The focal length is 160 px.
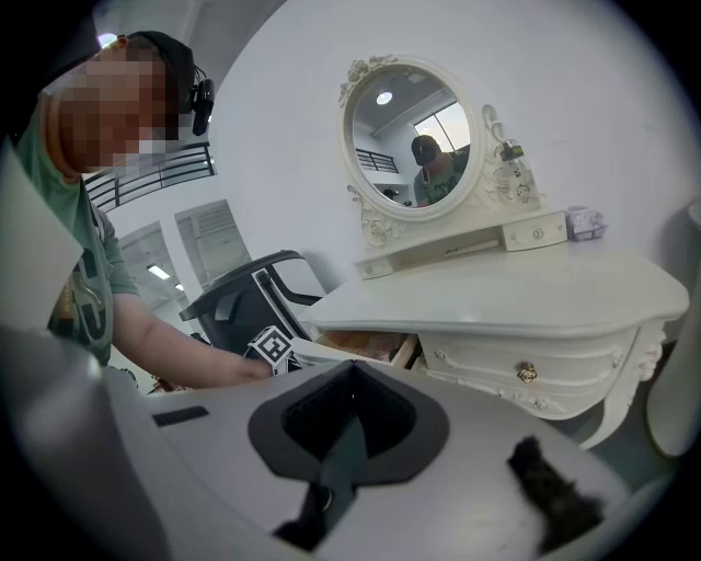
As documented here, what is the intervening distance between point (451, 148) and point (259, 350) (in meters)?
0.780

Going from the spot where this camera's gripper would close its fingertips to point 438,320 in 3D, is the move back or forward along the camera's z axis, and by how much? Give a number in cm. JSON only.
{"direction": "forward", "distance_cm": 15.9}

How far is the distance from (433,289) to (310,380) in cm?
36.9

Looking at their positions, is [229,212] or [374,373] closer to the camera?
[374,373]

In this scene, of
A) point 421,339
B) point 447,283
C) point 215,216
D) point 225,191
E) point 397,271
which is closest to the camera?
point 421,339

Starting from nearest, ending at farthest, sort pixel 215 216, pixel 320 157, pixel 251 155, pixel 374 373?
pixel 374 373, pixel 320 157, pixel 251 155, pixel 215 216

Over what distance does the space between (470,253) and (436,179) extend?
0.286m

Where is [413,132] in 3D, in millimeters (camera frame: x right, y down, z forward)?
(211, -534, 464)

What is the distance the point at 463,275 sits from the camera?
1.217ft

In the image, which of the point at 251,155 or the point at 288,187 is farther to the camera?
the point at 251,155

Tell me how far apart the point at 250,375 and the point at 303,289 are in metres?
0.611

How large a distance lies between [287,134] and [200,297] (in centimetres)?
101.3

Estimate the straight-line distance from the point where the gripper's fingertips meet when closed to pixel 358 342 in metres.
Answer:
0.468

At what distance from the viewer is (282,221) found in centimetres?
119.9

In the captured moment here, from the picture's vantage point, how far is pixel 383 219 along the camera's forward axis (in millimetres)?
665

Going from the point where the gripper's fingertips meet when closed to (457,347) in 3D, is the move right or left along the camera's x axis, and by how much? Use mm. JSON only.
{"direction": "right", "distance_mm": 193}

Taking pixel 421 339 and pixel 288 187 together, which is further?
pixel 288 187

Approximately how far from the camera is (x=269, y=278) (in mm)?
737

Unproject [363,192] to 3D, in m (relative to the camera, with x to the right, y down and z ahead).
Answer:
(0.034, -0.372, 0.660)

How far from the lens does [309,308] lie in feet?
2.257

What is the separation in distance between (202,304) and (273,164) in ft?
3.345

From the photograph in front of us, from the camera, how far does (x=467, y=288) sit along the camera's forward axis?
314 mm

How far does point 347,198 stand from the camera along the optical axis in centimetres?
74.4

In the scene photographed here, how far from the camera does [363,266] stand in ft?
2.259

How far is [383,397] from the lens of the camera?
0.249 ft

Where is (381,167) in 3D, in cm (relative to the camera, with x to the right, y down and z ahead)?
(10.9, -46.1, 60.1)

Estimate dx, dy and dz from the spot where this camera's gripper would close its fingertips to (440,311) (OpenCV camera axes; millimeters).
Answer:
(167, 7, 180)
